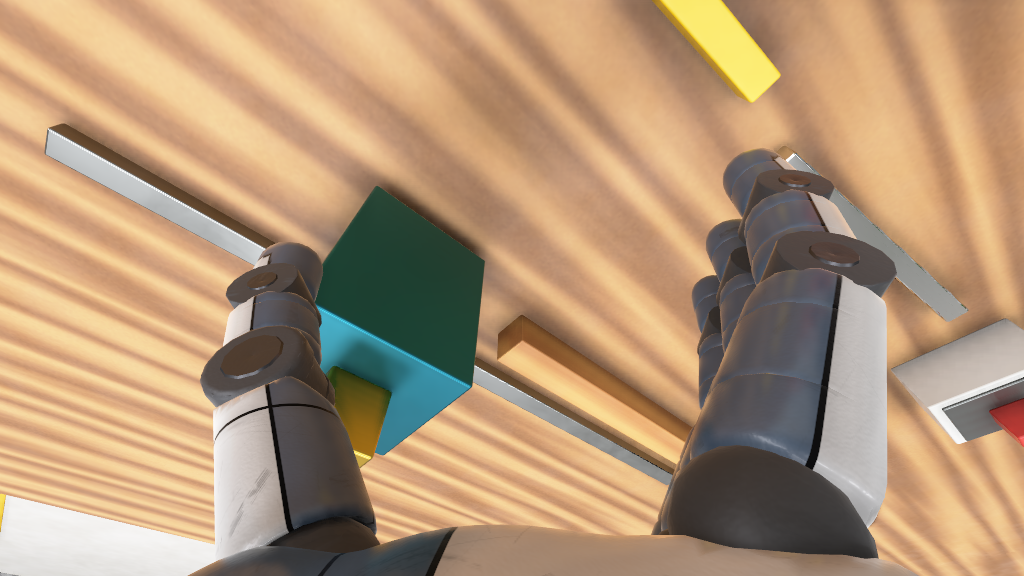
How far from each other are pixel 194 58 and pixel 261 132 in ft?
0.17

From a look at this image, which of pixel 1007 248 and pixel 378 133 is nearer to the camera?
pixel 378 133

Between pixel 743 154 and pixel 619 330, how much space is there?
285 mm

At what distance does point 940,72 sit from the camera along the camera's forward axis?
24.4 centimetres

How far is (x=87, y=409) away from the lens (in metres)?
0.47

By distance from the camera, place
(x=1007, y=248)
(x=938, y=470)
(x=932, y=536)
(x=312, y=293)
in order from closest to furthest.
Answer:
(x=312, y=293) → (x=1007, y=248) → (x=938, y=470) → (x=932, y=536)

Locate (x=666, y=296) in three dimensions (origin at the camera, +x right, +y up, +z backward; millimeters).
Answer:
(142, -8, -357)

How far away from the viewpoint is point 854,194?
295 mm

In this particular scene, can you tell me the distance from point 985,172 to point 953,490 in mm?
593

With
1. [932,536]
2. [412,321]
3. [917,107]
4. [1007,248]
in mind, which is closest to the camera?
[412,321]

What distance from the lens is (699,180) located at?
0.29 metres

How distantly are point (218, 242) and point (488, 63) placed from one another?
0.25 meters

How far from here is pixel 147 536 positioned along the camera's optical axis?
289.0cm

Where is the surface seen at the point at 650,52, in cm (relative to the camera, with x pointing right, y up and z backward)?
(8.5, 14.4, -23.8)

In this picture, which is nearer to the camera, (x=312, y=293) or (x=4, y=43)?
(x=312, y=293)

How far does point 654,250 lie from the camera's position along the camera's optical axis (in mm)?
326

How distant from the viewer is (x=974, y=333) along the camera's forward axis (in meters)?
0.38

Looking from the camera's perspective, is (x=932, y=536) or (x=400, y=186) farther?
(x=932, y=536)

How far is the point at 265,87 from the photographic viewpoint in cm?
25.0

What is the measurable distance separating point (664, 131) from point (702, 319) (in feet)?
0.60

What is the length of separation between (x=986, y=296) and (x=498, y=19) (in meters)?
0.49

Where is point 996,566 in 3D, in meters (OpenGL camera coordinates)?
(0.990, -0.569, -0.793)

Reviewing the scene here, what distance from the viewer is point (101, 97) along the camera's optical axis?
0.834 feet
